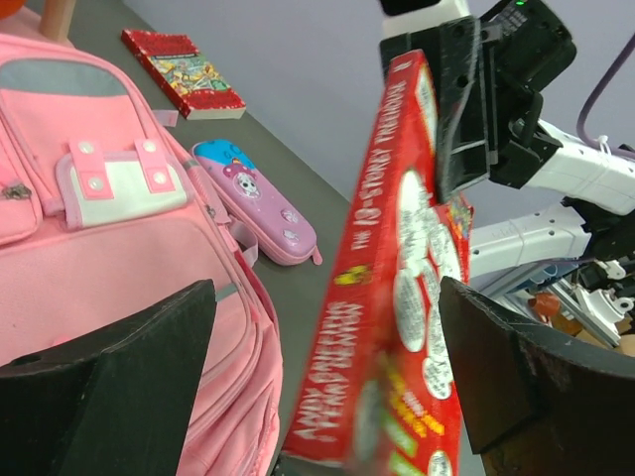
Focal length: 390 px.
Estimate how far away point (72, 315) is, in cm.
27.0
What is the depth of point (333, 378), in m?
0.104
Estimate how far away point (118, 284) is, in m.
0.302
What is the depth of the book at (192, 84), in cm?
71.2
